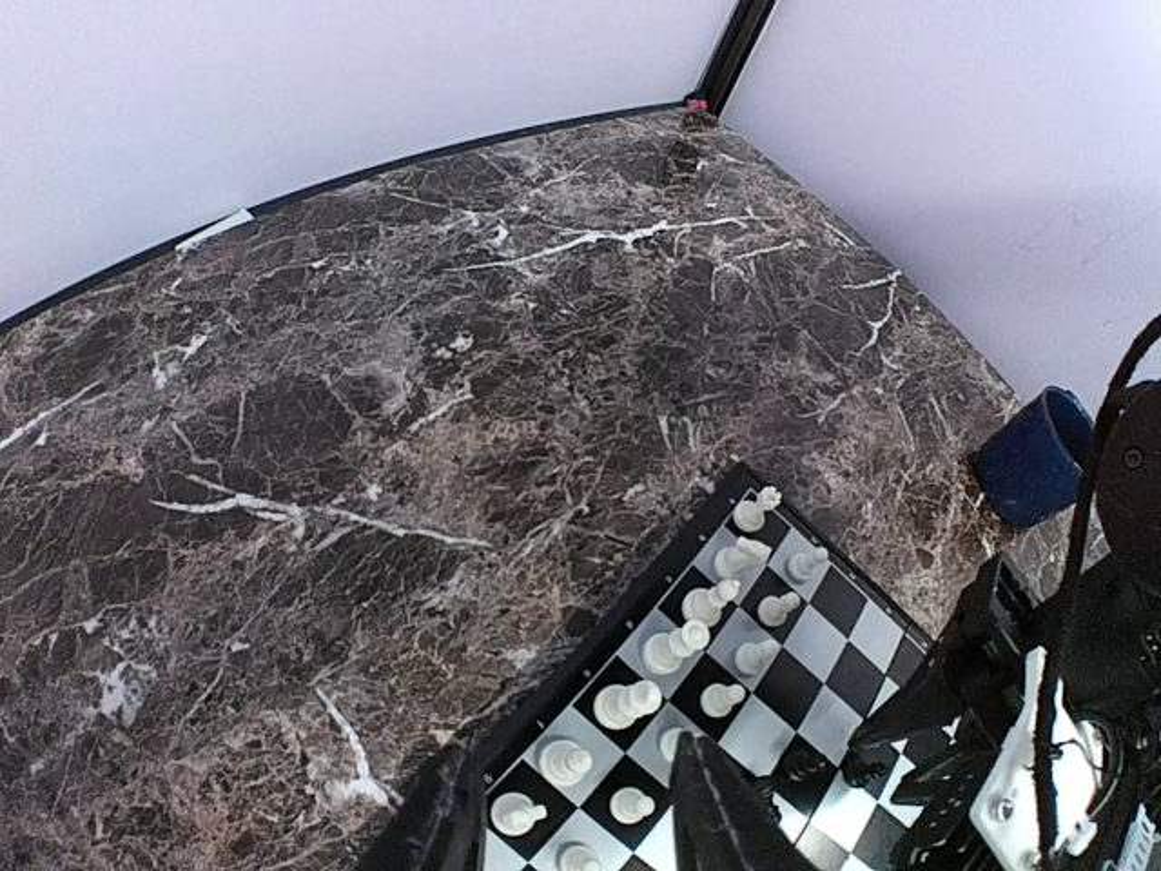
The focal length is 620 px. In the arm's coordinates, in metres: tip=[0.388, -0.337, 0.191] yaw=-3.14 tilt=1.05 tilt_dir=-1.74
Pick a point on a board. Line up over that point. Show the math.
Board: pixel (853, 648)
Where the gripper would land: (463, 797)
Gap right in the image ~ 0.200 m
Gap up in the image ~ 0.068 m
Image right, in the arm's axes = (cos(yaw), sin(yaw)) = (cos(-3.14), sin(-3.14)) = (-1.000, -0.002)
Image up, in the arm's axes = (-sin(yaw), cos(yaw)) = (0.002, -1.000)
Move = gap right * image right + gap up * image up = 0.200 * (-1.000, -0.002) + 0.068 * (0.002, -1.000) = (-0.200, -0.068) m
Goal = tip + move = (0.388, -0.337) + (-0.200, -0.068) = (0.188, -0.405) m
Length of the move = sqrt((-0.200)**2 + (-0.068)**2) = 0.211 m
Lined up before moving (within 0.02 m)? 0.211 >= 0.02, so no
